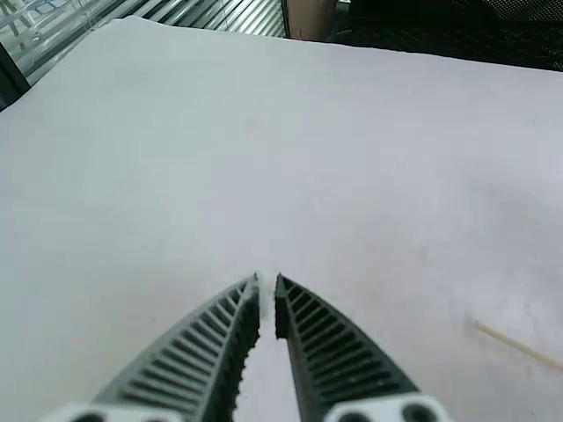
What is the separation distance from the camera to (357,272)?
263 millimetres

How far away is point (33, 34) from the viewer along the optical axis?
1.482 ft

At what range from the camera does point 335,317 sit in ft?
0.37

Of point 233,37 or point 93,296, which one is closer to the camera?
point 93,296

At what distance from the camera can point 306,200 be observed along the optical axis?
30.0cm

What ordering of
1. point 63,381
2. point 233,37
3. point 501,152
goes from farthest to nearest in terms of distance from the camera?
point 233,37, point 501,152, point 63,381

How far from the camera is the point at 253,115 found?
0.36 meters

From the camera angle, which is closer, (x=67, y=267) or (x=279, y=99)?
(x=67, y=267)

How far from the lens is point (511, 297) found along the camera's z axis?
24.6 centimetres

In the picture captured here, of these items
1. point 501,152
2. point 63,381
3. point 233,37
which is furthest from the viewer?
point 233,37

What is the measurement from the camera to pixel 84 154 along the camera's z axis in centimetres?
34.9

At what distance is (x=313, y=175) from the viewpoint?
12.35 inches

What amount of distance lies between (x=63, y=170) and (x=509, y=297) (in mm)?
346

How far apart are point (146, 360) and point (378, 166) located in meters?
0.26

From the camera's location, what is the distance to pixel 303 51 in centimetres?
40.9

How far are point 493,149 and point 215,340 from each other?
292 millimetres

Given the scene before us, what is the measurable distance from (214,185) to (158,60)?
0.624 feet

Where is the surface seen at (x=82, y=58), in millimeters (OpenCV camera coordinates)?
(-206, -160, 435)

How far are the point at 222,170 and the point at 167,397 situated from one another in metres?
0.25

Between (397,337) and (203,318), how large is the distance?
163mm

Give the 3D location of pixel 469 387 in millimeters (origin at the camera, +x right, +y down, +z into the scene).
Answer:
(107, 99, 219)

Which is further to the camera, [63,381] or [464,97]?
[464,97]

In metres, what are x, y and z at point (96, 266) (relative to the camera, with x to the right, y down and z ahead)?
(-0.124, 0.043, 0.282)
